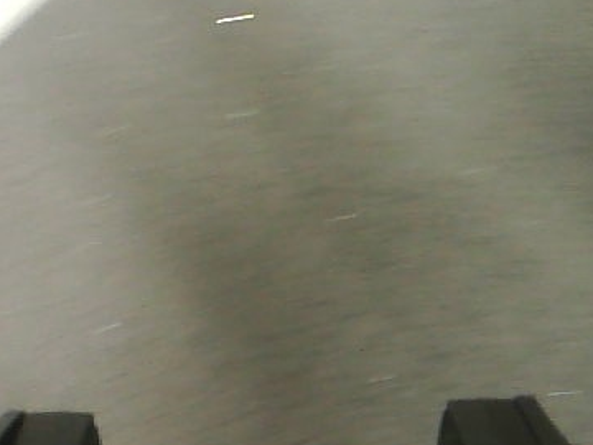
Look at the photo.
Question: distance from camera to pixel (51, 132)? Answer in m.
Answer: 0.477 metres

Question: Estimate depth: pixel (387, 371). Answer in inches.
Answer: 14.5 inches

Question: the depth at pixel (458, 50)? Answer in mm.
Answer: 406 millimetres

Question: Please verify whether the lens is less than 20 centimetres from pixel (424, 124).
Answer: No

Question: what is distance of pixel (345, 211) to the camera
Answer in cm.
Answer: 40.0 centimetres

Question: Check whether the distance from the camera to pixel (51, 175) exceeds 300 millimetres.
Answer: Yes

